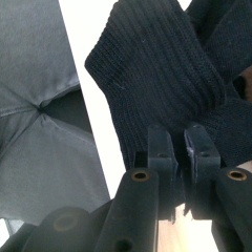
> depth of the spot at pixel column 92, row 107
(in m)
0.287 metres
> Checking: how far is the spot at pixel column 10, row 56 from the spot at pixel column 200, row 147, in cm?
39.9 centimetres
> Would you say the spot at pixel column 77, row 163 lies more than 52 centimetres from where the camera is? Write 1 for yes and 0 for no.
0
